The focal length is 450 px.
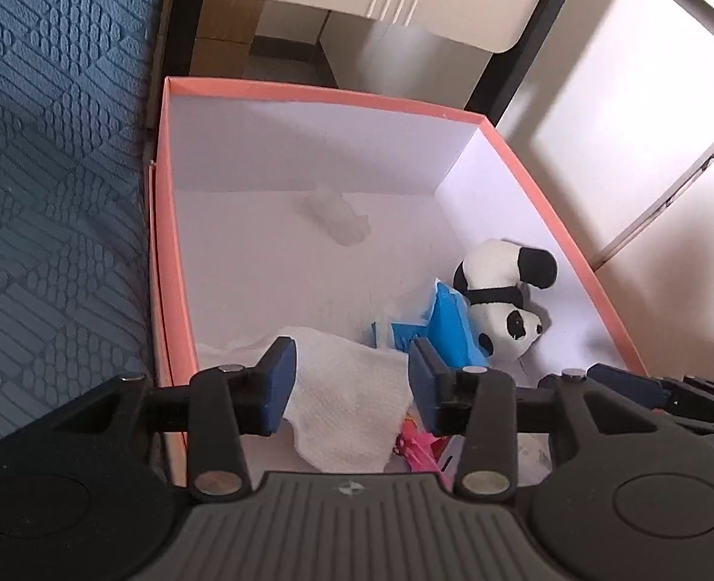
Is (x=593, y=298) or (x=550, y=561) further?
(x=593, y=298)

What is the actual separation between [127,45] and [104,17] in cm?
2.8

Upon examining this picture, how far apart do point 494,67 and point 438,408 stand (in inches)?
16.20

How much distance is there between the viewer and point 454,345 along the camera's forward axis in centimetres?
31.6

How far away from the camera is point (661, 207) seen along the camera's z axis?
1.248 ft

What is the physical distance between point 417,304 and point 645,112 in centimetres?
31.8

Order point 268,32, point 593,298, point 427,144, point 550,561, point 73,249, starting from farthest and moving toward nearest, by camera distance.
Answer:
point 268,32 > point 427,144 > point 593,298 > point 73,249 > point 550,561

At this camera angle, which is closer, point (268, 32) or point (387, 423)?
point (387, 423)

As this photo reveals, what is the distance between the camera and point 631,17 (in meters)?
0.37

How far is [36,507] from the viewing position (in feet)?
0.16

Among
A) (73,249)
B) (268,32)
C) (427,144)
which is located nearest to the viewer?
(73,249)

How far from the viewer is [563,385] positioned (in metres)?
0.10

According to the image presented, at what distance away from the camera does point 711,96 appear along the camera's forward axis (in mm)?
301

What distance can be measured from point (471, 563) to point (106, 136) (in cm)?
37.0

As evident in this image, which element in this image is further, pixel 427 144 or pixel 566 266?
pixel 427 144

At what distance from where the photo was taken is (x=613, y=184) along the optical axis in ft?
1.40

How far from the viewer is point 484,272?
0.37 m

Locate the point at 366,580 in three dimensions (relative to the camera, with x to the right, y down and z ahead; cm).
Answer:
(0.1, 3.5, 4.6)

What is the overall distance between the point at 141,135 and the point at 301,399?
237mm

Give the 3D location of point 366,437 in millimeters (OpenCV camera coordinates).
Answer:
(7, 100, 296)

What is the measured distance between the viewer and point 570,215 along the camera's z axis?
485 millimetres

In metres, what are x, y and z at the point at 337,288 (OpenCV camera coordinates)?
(-0.016, -0.001, 0.378)

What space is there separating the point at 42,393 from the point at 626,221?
53.8 cm
